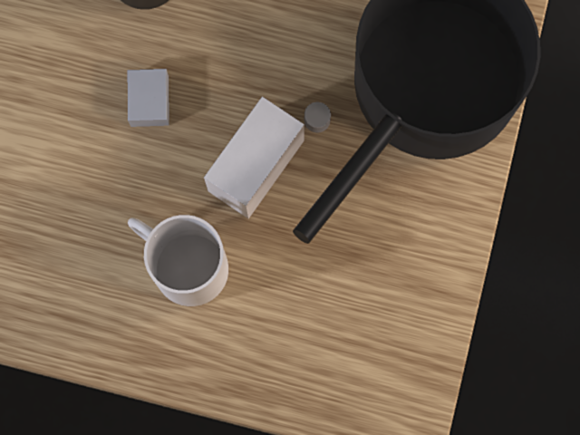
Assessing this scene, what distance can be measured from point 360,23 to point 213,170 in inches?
8.93

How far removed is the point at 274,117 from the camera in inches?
57.63

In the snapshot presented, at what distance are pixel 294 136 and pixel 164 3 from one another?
24.6 cm

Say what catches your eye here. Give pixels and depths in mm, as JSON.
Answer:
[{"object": "cylinder", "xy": [317, 117], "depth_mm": 1514}, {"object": "block", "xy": [255, 157], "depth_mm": 1455}]

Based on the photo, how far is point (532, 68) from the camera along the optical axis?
1453 millimetres

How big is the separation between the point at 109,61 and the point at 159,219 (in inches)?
7.85

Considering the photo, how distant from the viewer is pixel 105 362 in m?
1.485

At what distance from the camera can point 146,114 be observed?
4.959 ft

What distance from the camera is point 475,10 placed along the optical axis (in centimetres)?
155.7

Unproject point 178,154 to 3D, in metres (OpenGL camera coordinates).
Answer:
(-0.129, 0.073, -1.531)

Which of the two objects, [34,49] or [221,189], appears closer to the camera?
[221,189]

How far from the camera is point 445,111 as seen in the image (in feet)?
5.036

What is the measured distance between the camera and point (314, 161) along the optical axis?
1529mm

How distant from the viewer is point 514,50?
60.62 inches

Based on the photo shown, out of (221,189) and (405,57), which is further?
(405,57)

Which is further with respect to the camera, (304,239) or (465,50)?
(465,50)

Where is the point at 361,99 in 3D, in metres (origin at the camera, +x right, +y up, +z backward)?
(0.081, 0.134, -1.502)

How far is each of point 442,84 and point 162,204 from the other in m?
0.353
